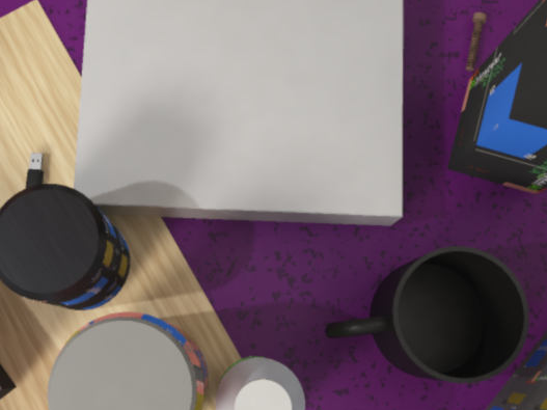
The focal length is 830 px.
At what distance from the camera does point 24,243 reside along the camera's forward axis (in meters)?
0.451

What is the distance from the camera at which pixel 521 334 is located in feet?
1.637

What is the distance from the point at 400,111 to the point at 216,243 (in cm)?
15.5

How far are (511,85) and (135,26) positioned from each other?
24.8cm

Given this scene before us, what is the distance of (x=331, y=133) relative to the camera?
0.553 m

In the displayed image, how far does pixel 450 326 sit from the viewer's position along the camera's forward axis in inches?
22.68

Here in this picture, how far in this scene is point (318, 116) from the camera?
555 millimetres

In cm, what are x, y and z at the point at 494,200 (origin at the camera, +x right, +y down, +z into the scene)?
(15.7, -0.3, 59.7)

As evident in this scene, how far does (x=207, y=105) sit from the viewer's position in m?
0.552

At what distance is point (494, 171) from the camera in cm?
57.3

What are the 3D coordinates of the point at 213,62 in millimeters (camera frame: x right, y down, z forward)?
(-41, -96, 557)

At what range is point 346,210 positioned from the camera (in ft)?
1.788

